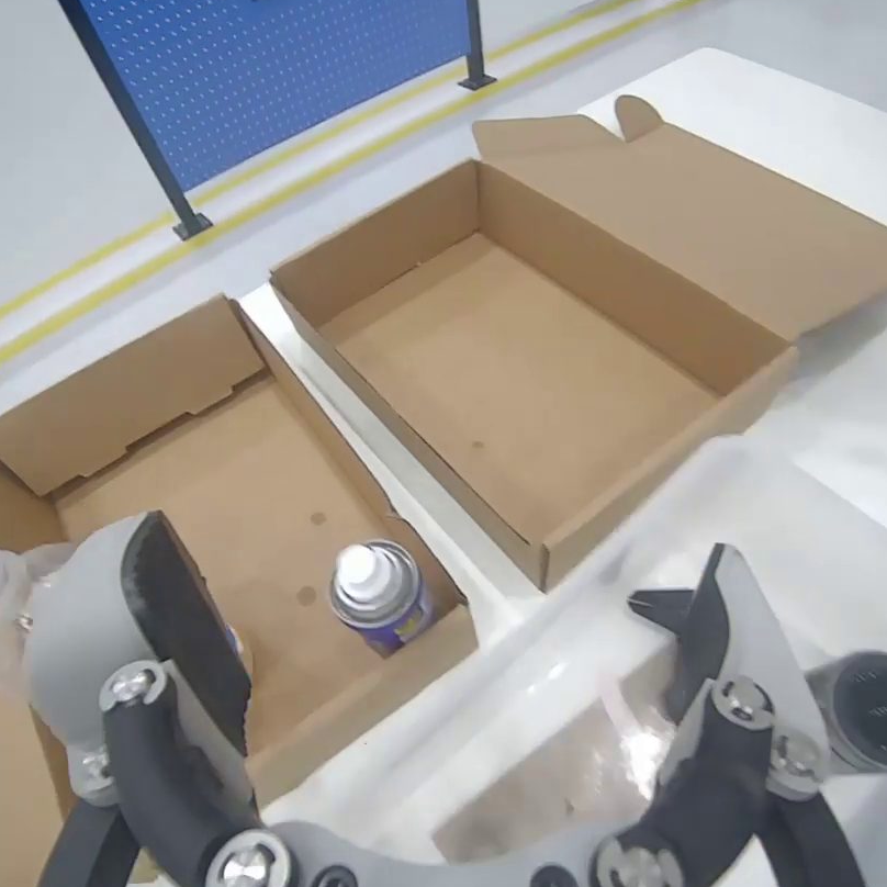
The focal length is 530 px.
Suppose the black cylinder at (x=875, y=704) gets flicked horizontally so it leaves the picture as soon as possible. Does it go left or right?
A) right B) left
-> A)
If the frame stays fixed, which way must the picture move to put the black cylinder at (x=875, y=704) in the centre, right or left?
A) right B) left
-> B)
